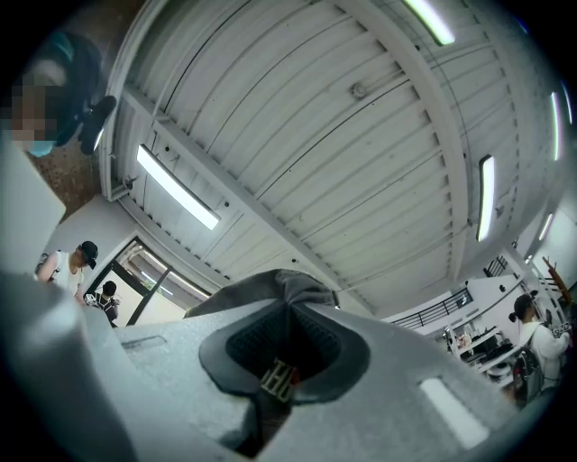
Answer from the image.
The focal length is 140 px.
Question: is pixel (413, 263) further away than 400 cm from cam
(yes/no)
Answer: no

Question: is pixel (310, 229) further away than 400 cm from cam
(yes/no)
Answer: no

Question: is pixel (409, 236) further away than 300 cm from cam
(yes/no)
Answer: no

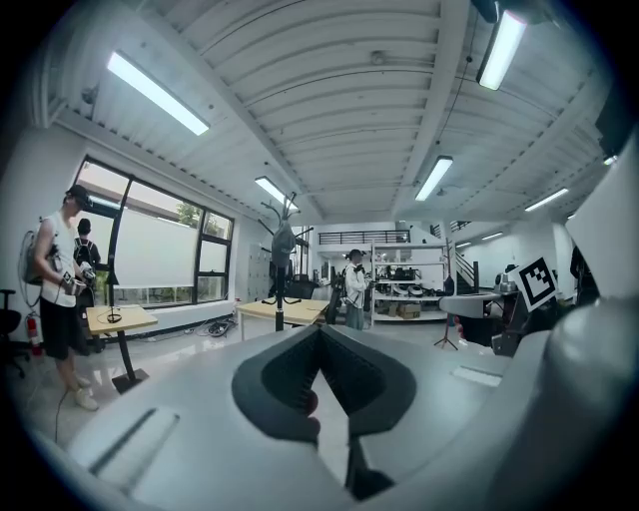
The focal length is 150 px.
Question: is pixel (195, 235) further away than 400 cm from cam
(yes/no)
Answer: no

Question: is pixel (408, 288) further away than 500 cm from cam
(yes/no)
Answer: no

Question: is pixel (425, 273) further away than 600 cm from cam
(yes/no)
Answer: no

